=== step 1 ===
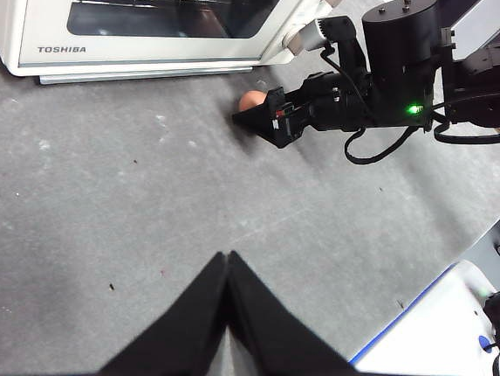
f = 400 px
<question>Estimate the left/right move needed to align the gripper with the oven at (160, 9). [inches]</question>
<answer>2.5 inches to the left</answer>
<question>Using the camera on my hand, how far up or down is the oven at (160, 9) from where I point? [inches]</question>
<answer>3.1 inches up</answer>
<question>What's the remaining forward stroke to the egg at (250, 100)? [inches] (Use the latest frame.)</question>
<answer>~14.7 inches</answer>
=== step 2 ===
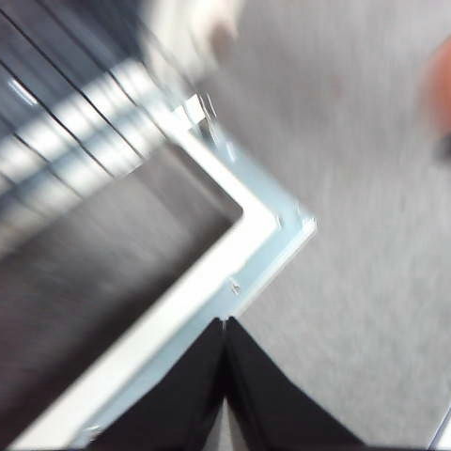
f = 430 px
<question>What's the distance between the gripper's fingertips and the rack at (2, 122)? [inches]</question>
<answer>~10.8 inches</answer>
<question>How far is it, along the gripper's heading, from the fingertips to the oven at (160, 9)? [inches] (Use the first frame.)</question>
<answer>~11.3 inches</answer>
